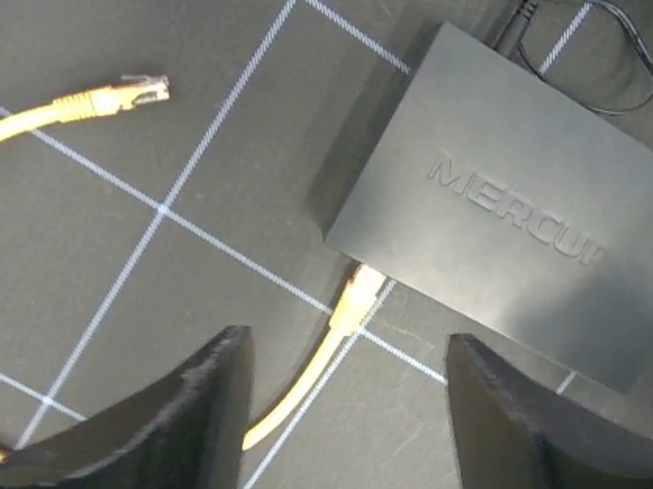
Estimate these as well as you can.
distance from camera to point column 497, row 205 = 25 cm.
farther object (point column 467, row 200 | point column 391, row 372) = Point column 391, row 372.
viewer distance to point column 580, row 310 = 26 cm.
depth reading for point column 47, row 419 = 29 cm.
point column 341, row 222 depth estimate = 25 cm.
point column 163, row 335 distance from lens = 28 cm.
